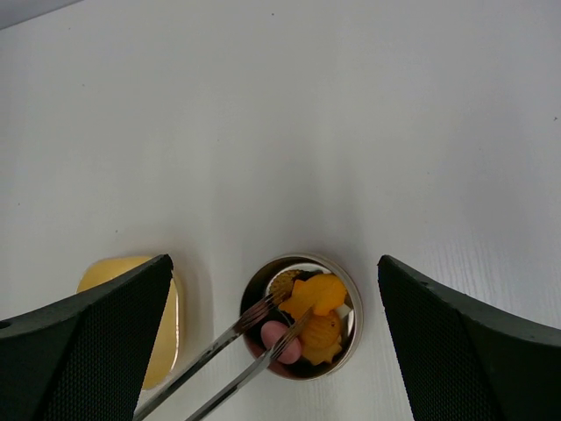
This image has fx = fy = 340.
Q: Check whether pixel <343, 129> lies at a greater depth than pixel <415, 349>. Write 1 for yes and 0 for no.
A: 1
Q: Check whether pixel <33, 199> lies at a greater depth than pixel <536, 73>. Write 1 for yes and 0 for no.
A: 1
Q: Check whether pixel <422, 203> lies at a greater depth than pixel <4, 231>. Write 1 for yes and 0 for no.
A: 0
Q: What's the z-distance of pixel <229, 395> from the camera in m?
A: 0.356
Q: Find the real distance, not the image one, between pixel <33, 199> and pixel <229, 395>. (Unit: m)
A: 0.402
